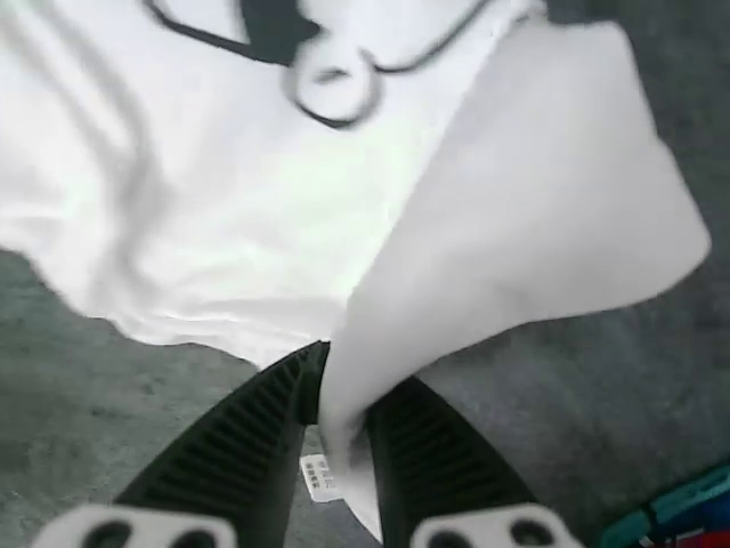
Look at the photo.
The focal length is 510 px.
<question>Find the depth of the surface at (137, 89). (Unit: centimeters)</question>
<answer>Roughly 16 cm.</answer>
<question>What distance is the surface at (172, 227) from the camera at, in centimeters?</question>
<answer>I'd say 18 cm.</answer>
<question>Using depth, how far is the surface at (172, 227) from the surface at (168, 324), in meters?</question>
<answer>Estimated: 0.04 m.</answer>
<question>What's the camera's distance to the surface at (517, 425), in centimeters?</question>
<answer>Its depth is about 22 cm.</answer>
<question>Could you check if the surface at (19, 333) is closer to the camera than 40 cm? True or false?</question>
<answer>true</answer>
